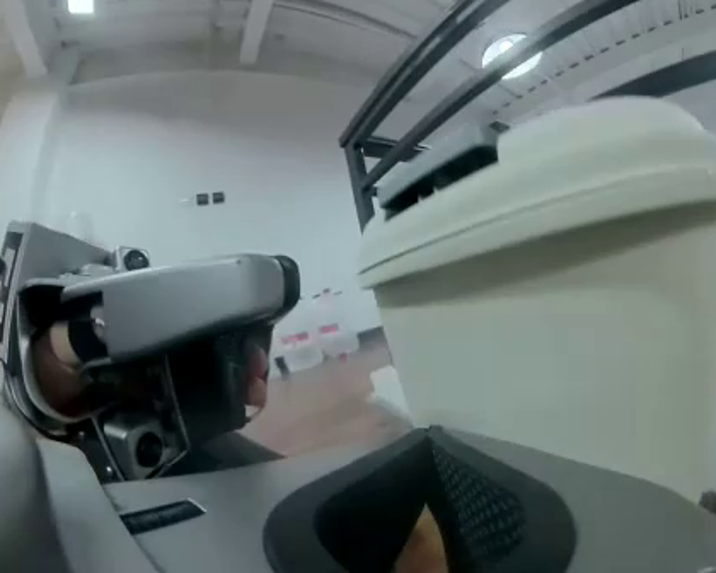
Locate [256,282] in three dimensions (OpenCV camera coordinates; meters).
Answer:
(-0.040, -0.002, 0.103)

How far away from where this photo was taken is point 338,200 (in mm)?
2528

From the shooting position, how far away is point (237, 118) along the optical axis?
2263mm

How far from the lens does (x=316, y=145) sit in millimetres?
2529

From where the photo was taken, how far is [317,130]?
2.564m

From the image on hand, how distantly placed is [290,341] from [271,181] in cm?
141.3

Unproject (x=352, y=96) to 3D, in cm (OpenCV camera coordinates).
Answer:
(-18.4, -226.9, 279.0)

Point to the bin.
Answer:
(568,290)

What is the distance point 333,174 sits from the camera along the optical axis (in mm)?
2553

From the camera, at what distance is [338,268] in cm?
241.5

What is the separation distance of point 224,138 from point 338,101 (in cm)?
134.2

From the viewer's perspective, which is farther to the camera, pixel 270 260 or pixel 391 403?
pixel 391 403

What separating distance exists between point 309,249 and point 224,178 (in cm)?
97.6

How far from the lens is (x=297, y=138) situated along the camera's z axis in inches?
96.98

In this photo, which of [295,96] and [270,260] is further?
[295,96]

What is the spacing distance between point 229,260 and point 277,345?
2058 mm

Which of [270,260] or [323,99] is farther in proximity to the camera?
[323,99]

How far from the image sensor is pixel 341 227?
2.496m
